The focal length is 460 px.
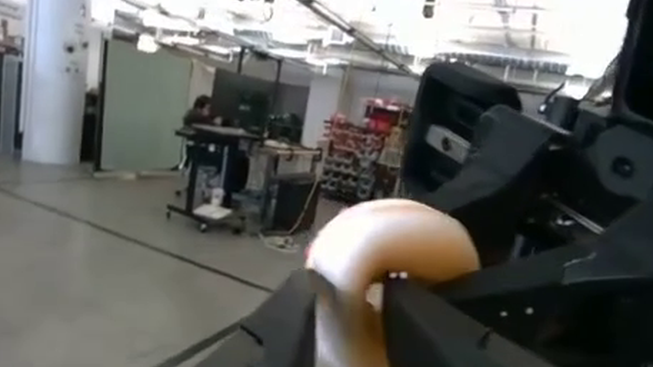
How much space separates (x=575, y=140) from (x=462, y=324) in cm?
11.0

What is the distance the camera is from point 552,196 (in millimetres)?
168

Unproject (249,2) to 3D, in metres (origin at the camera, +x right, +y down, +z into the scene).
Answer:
(-0.929, -2.168, 5.645)

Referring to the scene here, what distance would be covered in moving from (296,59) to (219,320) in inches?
146.44

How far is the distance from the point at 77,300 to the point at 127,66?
3441 millimetres

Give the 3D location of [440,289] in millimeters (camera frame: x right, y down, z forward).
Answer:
(28, 26, 113)

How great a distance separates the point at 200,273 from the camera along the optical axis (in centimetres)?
339.3

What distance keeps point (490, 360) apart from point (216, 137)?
185.04 inches

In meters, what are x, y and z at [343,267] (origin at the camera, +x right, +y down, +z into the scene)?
(0.004, 0.020, 0.106)

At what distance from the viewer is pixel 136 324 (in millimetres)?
2500

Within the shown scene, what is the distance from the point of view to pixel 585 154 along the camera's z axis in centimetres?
15.8

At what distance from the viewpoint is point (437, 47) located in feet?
17.88

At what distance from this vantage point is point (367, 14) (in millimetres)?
5531

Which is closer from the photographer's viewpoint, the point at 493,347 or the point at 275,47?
the point at 493,347

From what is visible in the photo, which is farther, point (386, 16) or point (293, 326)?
point (386, 16)

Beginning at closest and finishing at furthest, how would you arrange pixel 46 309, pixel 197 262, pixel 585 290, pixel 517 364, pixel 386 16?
pixel 517 364 < pixel 585 290 < pixel 46 309 < pixel 197 262 < pixel 386 16

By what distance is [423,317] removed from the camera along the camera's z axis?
83mm

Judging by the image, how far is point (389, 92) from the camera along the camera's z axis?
18.581ft

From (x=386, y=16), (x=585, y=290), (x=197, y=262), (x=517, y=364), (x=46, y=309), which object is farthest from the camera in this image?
(x=386, y=16)

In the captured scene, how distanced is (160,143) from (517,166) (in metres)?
5.87

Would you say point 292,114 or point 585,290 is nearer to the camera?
point 585,290

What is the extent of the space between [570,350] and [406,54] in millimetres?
5775

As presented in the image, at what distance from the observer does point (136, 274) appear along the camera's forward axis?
313.9 cm
